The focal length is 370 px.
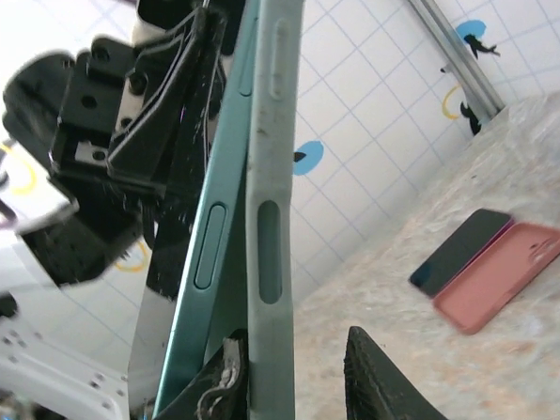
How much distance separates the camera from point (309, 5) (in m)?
0.702

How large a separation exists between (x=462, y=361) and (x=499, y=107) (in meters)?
0.621

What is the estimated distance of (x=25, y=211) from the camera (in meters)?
0.671

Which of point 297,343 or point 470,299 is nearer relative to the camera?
point 470,299

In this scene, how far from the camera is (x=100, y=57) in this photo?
179mm

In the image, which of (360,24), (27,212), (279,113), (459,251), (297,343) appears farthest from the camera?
(360,24)

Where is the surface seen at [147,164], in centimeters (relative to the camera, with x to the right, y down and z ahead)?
(-6.0, -2.0, 16.7)

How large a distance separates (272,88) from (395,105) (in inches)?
29.27

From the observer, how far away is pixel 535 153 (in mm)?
530

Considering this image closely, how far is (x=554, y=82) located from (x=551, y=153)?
21.6cm

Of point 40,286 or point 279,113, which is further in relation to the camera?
point 40,286

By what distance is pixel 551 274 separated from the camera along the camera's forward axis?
35.6 cm

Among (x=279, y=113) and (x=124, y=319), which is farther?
(x=124, y=319)

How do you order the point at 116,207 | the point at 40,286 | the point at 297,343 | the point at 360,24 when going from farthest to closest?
1. the point at 360,24
2. the point at 297,343
3. the point at 40,286
4. the point at 116,207

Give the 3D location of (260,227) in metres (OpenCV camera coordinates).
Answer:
(-0.004, 0.004, 0.079)

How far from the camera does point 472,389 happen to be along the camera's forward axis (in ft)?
1.067

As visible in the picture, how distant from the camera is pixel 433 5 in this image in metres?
0.713

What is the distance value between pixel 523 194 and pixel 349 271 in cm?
30.6

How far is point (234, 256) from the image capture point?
0.295 feet

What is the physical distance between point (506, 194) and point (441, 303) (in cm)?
20.0

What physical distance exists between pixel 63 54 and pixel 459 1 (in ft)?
2.275

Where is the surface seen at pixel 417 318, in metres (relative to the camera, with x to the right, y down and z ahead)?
(0.170, 0.133, 0.447)

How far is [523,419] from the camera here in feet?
0.907
